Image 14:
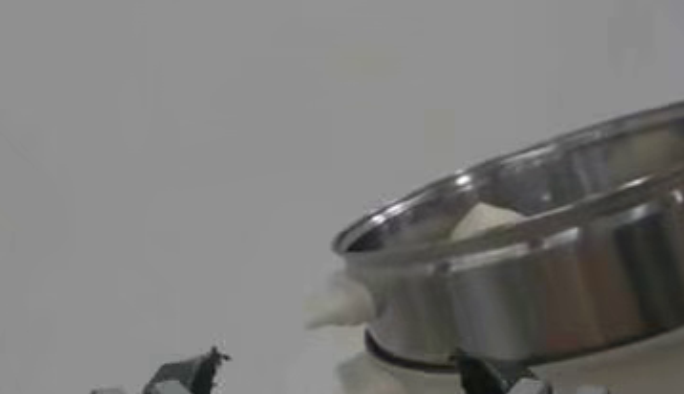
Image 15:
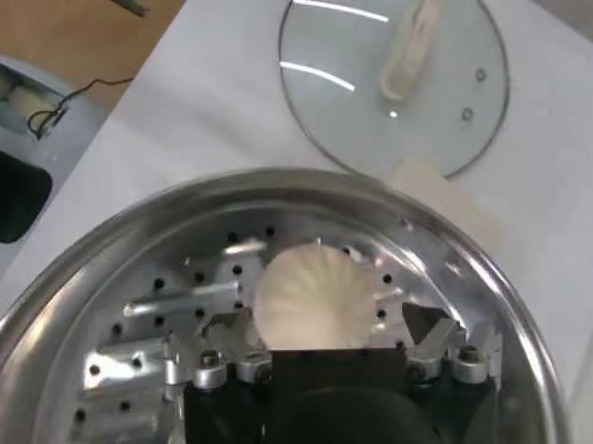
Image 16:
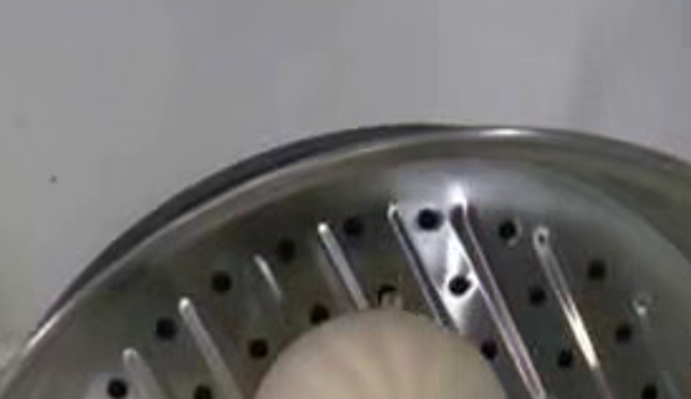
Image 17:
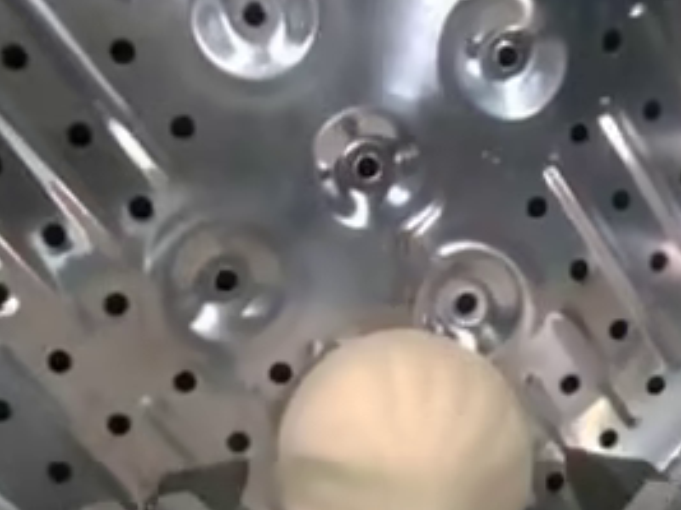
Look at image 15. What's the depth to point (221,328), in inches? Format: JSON {"answer_in": 7.1}
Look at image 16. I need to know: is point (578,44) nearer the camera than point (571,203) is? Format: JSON {"answer": false}
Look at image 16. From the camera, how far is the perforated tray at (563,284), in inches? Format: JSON {"answer_in": 10.8}
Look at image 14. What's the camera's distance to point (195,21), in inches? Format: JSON {"answer_in": 27.2}
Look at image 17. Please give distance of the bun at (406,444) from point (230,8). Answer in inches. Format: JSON {"answer_in": 4.9}
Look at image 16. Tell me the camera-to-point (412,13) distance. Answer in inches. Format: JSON {"answer_in": 16.5}
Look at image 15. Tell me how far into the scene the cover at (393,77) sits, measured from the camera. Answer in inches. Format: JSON {"answer_in": 16.3}
